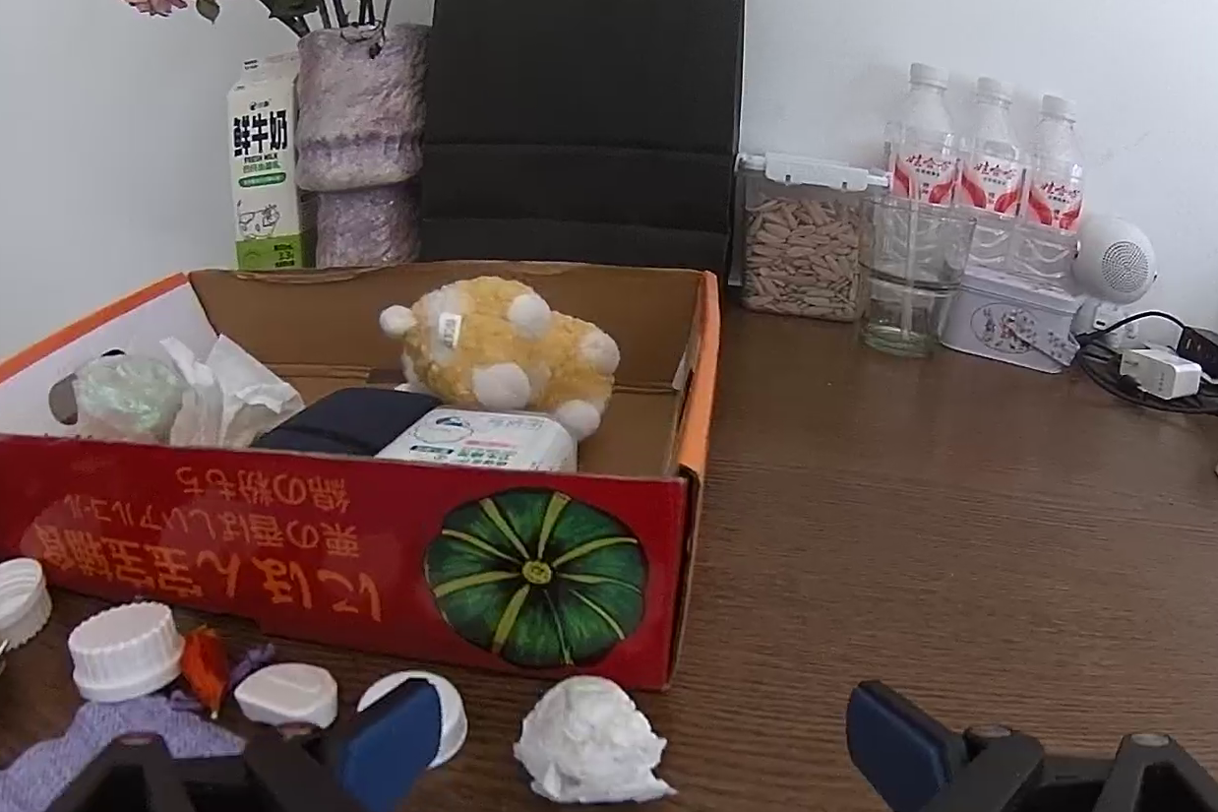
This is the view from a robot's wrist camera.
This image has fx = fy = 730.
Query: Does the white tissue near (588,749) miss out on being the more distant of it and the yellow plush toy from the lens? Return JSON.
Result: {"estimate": "yes"}
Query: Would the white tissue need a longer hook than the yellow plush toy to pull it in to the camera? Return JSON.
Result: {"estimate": "no"}
